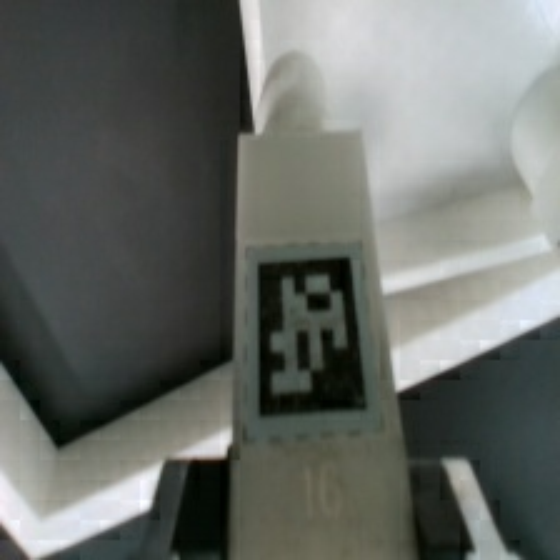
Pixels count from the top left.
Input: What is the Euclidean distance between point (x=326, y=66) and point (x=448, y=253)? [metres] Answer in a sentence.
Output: The distance separating point (x=326, y=66) and point (x=448, y=253) is roughly 0.077 metres.
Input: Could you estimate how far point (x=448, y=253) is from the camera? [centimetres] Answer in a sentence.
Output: Point (x=448, y=253) lies at roughly 19.0 centimetres from the camera.
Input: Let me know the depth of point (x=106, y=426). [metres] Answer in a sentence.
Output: Seen from the camera, point (x=106, y=426) lies at a depth of 0.252 metres.
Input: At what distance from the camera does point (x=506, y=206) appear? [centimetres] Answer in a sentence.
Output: Seen from the camera, point (x=506, y=206) lies at a depth of 19.5 centimetres.
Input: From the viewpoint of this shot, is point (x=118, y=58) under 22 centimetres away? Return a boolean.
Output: True
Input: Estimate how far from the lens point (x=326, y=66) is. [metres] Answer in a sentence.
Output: From the lens, point (x=326, y=66) is about 0.177 metres away.
